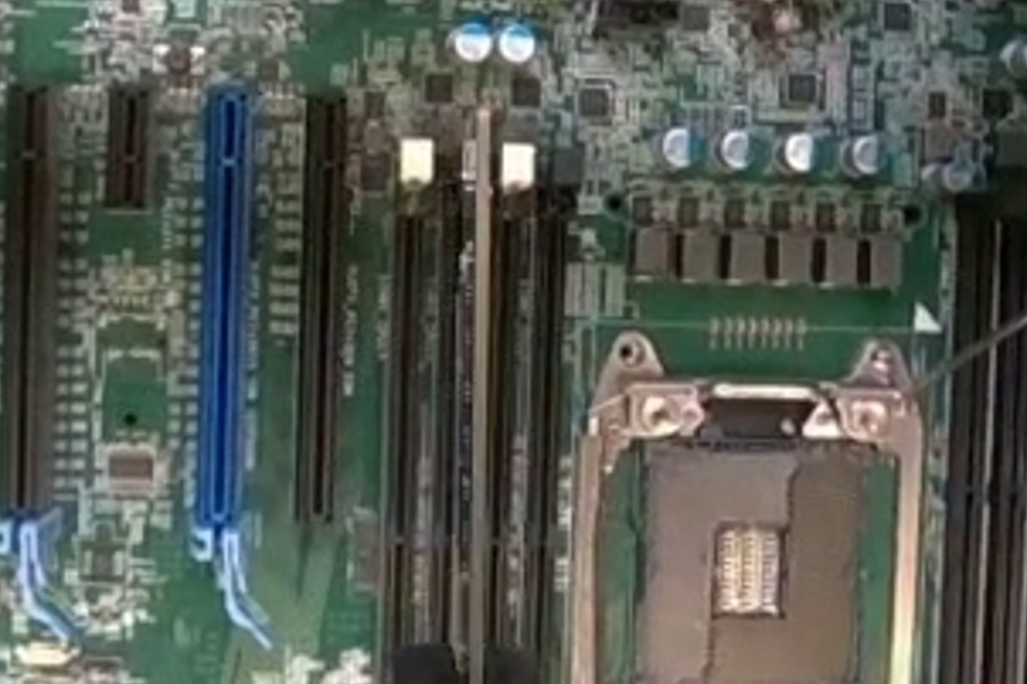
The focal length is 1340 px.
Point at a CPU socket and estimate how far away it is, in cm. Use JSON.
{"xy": [739, 570], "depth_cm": 29.3}
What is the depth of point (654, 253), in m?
0.284
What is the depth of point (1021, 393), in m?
0.294
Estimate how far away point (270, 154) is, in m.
0.286
